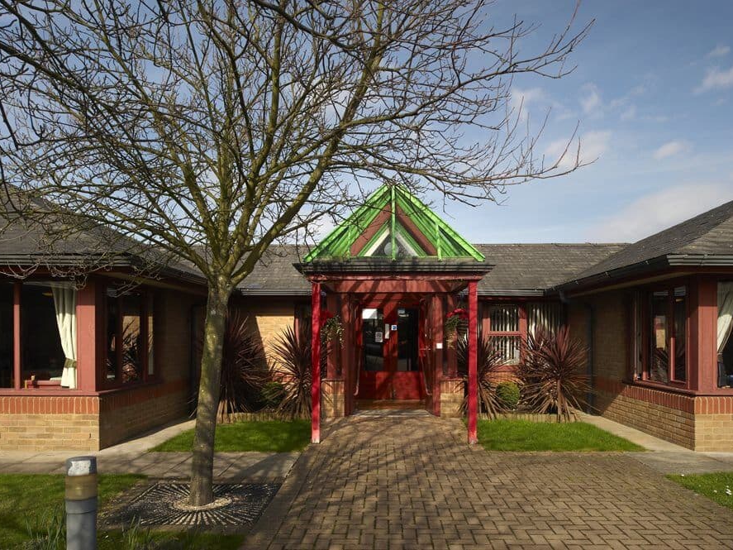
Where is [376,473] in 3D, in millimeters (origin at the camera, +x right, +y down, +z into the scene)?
(134, 2639, 7999)

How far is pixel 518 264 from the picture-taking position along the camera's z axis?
16.7 metres

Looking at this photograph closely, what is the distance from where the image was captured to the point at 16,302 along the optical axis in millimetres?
9835

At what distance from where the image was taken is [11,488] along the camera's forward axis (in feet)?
23.8

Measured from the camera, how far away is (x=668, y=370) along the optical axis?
34.4ft

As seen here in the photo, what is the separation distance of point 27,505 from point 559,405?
9260 mm

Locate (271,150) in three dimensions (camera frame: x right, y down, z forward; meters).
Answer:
(-1.04, -1.36, 6.63)

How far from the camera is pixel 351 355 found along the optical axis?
13.1 meters

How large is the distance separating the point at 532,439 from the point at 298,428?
4298 millimetres

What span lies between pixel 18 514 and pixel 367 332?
9.00 metres

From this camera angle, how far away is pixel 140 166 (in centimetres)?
563

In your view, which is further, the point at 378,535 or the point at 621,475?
the point at 621,475

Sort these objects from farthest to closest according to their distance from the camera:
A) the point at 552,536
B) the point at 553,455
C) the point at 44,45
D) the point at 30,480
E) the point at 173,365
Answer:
1. the point at 173,365
2. the point at 553,455
3. the point at 30,480
4. the point at 552,536
5. the point at 44,45

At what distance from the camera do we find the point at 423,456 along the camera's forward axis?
9.00 meters

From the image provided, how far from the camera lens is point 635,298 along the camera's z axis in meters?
11.6

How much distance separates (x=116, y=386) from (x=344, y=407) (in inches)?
173

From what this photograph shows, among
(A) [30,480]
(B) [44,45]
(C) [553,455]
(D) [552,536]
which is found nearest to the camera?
(B) [44,45]

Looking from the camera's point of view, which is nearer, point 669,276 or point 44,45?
point 44,45

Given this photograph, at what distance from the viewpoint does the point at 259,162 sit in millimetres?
6271

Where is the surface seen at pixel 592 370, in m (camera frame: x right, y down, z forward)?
(5.24, 2.23, 13.83)

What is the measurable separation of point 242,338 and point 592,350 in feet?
25.9

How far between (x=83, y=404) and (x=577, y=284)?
379 inches

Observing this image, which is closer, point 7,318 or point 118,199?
point 118,199
